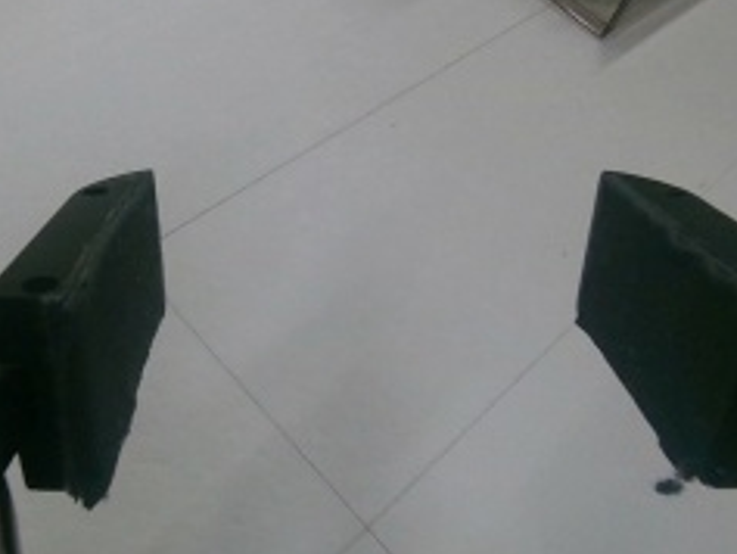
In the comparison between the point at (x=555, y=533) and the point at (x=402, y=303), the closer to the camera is the point at (x=555, y=533).
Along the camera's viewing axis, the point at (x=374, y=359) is 17.6 cm out.
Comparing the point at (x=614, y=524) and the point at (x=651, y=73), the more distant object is the point at (x=651, y=73).
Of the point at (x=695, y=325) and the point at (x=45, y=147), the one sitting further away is the point at (x=45, y=147).
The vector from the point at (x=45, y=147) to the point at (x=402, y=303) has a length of 11.4 cm.
